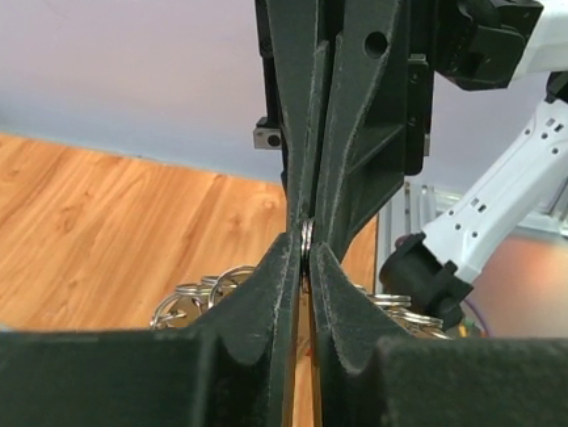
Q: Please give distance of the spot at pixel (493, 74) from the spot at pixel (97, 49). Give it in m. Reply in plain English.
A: distance from the spot at pixel (493, 74) to the spot at pixel (97, 49) is roughly 0.667 metres
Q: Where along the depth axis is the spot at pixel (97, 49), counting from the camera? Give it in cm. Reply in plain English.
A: The camera sees the spot at pixel (97, 49) at a depth of 79.0 centimetres.
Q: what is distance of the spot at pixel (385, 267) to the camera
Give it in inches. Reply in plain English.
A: The distance between the lens and the spot at pixel (385, 267) is 21.9 inches.
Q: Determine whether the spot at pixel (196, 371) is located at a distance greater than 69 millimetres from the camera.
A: No
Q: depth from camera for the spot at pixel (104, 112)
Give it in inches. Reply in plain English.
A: The range from the camera to the spot at pixel (104, 112) is 34.0 inches.
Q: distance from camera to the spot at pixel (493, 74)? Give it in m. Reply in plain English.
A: In this image, the depth of the spot at pixel (493, 74) is roughly 0.295 metres.
